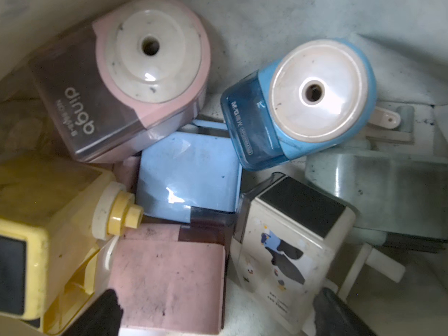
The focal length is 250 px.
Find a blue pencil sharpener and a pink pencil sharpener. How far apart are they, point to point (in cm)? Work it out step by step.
Blue pencil sharpener: pixel (304, 102), depth ≈ 13.1 cm
Pink pencil sharpener: pixel (121, 76), depth ≈ 12.3 cm
Gap in the image plane ≈ 9.5 cm
Depth gap = 13.1 - 12.3 = 0.8 cm
Straight-line distance = √(gap in the image plane² + depth gap²) = √(9.5² + 0.8²) = 9.5 cm
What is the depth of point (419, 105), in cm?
18.0
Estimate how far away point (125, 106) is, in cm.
12.6
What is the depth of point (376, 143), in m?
0.18
